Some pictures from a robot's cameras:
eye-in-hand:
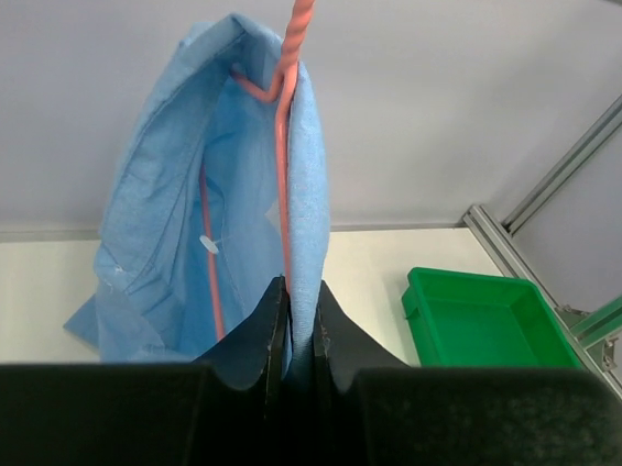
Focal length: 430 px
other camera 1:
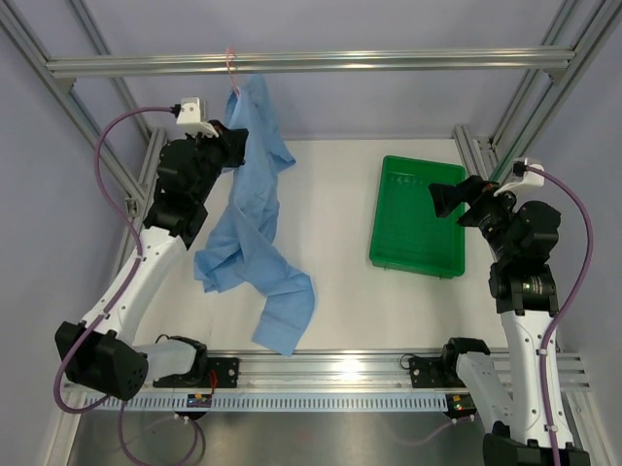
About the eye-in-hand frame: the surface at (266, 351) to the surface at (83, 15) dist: 0.425 metres
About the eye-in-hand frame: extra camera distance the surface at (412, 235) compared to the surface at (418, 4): 0.317 metres
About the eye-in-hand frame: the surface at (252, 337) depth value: 0.093 metres
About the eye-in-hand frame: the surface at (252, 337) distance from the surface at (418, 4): 0.501 metres
